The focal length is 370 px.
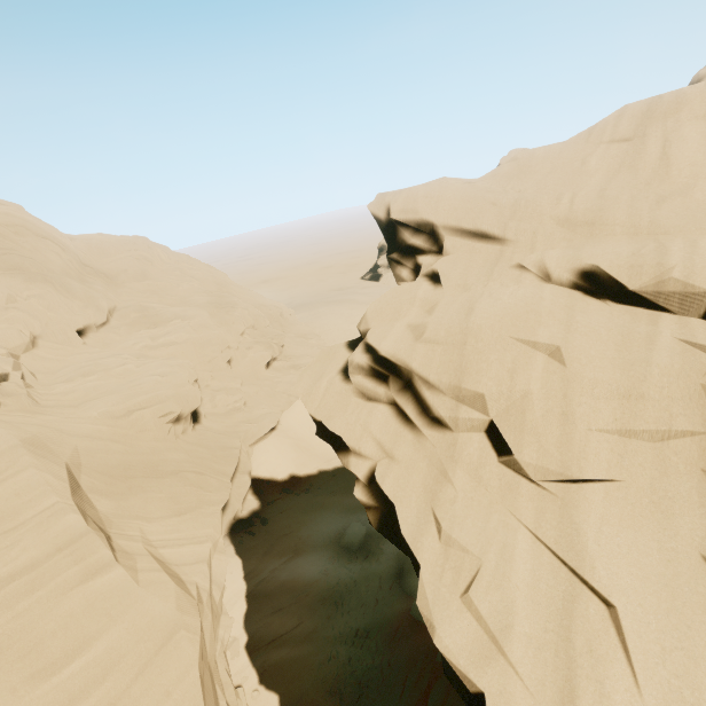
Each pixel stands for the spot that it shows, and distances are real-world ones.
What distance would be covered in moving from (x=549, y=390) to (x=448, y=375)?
1.34 meters

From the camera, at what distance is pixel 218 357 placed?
30.5 meters

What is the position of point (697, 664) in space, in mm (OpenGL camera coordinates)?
(2816, -2545, -3042)

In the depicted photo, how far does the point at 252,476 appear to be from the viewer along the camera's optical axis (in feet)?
91.2

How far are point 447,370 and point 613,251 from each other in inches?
117

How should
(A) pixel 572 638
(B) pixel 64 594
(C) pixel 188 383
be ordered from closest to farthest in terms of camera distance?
(A) pixel 572 638 → (B) pixel 64 594 → (C) pixel 188 383

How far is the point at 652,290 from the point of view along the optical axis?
4.84 m

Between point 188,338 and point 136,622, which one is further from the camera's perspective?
point 188,338

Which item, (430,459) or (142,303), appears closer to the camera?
(430,459)

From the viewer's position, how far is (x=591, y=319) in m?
5.00

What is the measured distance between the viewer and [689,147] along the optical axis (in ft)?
20.2

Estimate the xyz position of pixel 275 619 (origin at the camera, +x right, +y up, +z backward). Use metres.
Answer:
(-3.70, -12.73, -17.66)

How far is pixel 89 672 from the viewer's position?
30.0ft

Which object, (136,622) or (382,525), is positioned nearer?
(382,525)

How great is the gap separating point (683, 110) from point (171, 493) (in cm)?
2110

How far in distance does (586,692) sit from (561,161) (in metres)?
8.59

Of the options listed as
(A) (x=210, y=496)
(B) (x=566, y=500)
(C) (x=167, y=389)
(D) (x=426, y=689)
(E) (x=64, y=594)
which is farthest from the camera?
(C) (x=167, y=389)

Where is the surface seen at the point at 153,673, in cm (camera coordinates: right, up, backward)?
(-517, -828, -956)

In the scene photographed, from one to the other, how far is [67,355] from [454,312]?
25099 mm

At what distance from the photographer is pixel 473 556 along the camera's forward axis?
14.3ft

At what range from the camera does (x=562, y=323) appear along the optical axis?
16.7 feet

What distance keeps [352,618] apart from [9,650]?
13.7m

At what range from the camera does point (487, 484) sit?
491 cm
